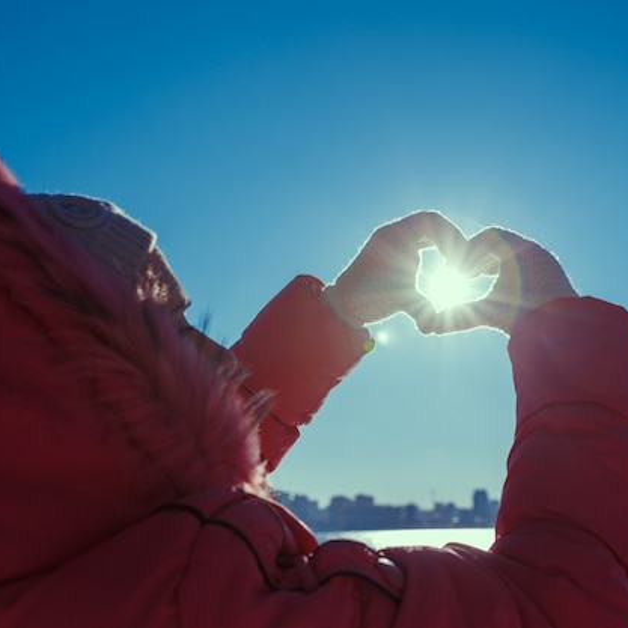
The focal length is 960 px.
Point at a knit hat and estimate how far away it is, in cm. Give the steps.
Location: (113, 243)
Edges: (29, 195), (185, 297)
Span in the image = sqrt((185 - 29)**2 + (297 - 195)**2) = 186 px
True span ~ 13.0 cm
Depth = focal length * true span / span in the image = 960 * 13.0 / 186 = 67.1 cm
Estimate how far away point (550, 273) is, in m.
0.778
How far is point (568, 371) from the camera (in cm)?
69.6
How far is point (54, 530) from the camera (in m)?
0.566
